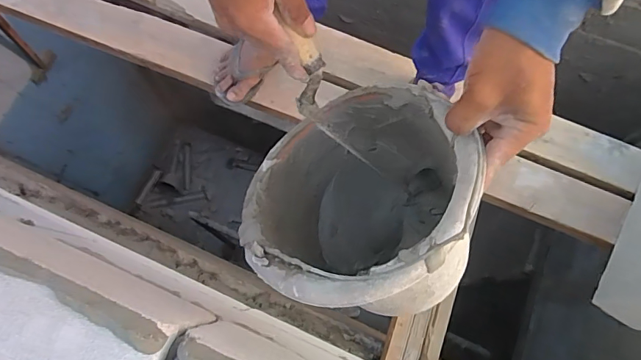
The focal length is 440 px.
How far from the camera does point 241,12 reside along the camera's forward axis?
14.02 inches

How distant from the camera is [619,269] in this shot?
2.845ft

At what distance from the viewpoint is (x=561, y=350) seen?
1877 mm

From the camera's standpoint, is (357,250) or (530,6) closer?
(530,6)

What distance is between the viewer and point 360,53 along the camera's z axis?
100.9cm

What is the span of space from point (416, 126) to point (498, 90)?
146 millimetres

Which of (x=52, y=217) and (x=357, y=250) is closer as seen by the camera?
(x=357, y=250)

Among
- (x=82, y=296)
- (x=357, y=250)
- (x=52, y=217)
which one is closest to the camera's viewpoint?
(x=82, y=296)

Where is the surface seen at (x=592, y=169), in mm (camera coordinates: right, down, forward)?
(604, -24, 966)

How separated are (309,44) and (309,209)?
0.203 meters

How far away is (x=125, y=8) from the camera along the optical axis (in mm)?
1002

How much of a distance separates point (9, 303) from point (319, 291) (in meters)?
0.249

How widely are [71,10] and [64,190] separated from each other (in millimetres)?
422

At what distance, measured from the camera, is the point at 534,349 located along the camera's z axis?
6.704 ft

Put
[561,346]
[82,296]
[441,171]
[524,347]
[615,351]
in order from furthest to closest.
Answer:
1. [524,347]
2. [561,346]
3. [615,351]
4. [441,171]
5. [82,296]

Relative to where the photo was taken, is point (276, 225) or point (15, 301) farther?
point (276, 225)

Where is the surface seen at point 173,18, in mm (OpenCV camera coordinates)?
(-350, -385, 1040)

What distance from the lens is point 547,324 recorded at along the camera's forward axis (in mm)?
2029

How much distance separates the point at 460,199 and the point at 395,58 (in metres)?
0.722

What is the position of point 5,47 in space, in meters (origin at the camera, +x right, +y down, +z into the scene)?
(-1.649, -0.695, 2.281)

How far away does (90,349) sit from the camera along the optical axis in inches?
13.53

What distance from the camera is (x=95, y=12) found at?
1018 millimetres

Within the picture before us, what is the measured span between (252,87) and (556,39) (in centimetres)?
72.0
